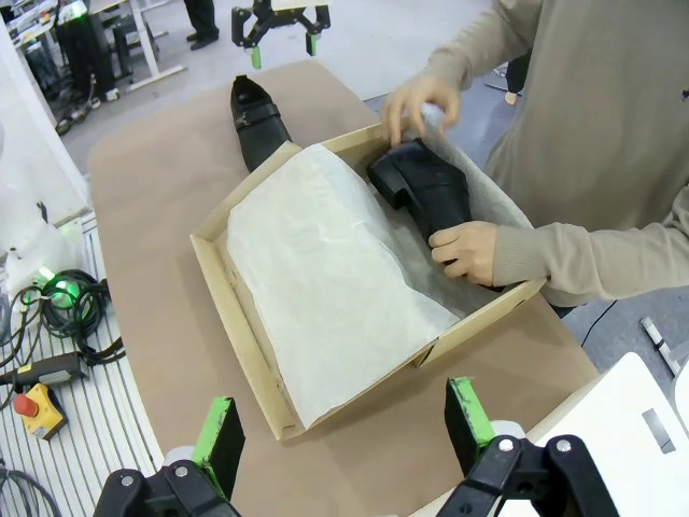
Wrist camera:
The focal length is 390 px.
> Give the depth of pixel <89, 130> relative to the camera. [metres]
Approximately 2.165 metres
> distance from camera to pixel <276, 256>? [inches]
Approximately 20.9 inches
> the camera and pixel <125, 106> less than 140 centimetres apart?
No
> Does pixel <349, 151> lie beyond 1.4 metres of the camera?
No
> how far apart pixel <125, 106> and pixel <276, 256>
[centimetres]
Approximately 254.3 centimetres
